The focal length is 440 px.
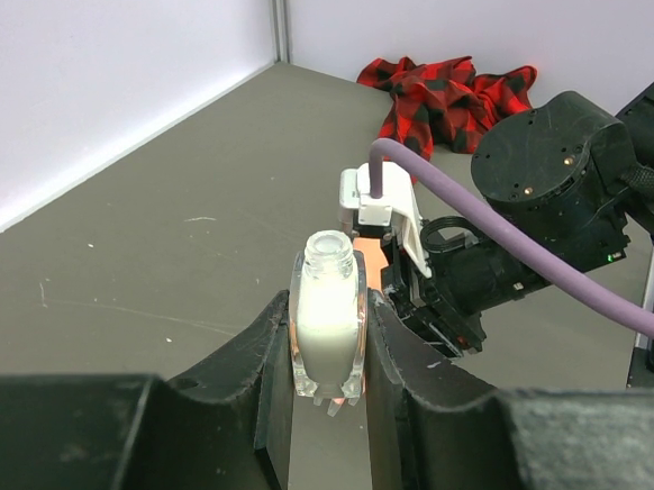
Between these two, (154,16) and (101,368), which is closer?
(101,368)

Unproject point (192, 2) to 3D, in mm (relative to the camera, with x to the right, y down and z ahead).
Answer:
(-219, -395, 709)

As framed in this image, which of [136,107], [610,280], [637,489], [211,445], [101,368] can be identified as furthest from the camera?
[136,107]

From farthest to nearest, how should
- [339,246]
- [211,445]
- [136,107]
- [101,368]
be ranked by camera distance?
[136,107] > [101,368] > [339,246] > [211,445]

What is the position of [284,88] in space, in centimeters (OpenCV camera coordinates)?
(-7.9, -29.4, 82.3)

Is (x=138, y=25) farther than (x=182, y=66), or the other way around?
(x=182, y=66)

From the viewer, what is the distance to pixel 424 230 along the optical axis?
299 millimetres

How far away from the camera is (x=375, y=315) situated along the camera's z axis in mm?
120

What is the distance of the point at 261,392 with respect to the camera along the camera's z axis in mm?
76

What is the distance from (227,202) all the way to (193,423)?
56.8 cm

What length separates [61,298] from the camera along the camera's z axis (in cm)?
48.5

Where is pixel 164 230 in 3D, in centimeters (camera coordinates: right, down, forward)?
(-20.7, -1.8, 55.9)

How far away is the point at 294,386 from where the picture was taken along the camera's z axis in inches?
4.89

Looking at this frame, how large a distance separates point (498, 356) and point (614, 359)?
0.11 meters

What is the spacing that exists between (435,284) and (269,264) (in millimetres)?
272

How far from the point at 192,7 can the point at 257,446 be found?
2.608 ft

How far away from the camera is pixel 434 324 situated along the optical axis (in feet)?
1.01

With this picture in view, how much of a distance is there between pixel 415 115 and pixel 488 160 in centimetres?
44.0

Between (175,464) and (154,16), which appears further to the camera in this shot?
(154,16)

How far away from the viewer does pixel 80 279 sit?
1.656 ft

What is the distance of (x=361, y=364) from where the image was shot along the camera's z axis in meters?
0.12

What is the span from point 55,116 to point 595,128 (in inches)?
25.28

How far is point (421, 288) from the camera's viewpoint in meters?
0.28
